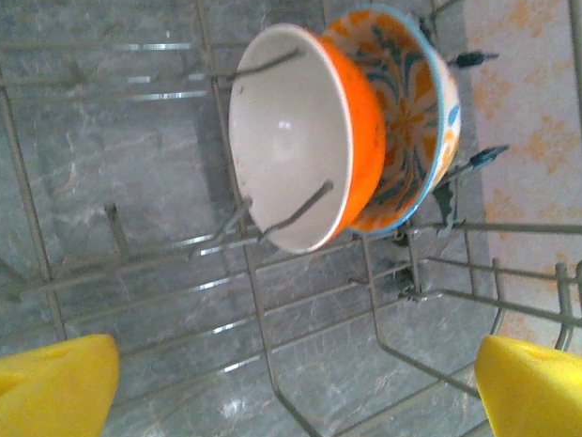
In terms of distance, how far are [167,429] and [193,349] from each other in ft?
0.178

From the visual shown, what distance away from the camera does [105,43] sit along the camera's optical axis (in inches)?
9.21

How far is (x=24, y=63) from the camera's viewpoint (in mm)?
217

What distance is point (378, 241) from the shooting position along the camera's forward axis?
1.047 feet

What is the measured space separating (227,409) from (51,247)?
161 mm

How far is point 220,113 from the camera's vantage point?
0.776 ft

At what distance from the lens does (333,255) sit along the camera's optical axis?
0.987 ft

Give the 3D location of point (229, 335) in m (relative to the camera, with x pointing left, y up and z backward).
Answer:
(0.044, -0.084, -0.265)

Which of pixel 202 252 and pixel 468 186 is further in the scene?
pixel 468 186

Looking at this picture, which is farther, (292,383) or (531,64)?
(531,64)

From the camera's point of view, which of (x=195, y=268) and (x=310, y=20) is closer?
(x=195, y=268)

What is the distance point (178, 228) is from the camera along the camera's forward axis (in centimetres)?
25.2

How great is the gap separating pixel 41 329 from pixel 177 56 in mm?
193

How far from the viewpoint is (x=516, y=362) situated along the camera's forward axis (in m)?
0.078

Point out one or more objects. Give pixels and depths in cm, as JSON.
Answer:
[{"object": "dish rack", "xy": [256, 303], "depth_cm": 24.3}, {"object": "orange bowl", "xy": [294, 143], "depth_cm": 23.5}, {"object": "orange-and-blue floral bowl", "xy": [416, 115], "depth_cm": 22.0}]

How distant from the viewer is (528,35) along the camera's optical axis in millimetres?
371

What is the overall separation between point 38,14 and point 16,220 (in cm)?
12.4

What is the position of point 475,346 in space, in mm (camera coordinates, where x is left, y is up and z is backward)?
(-188, -130, -369)
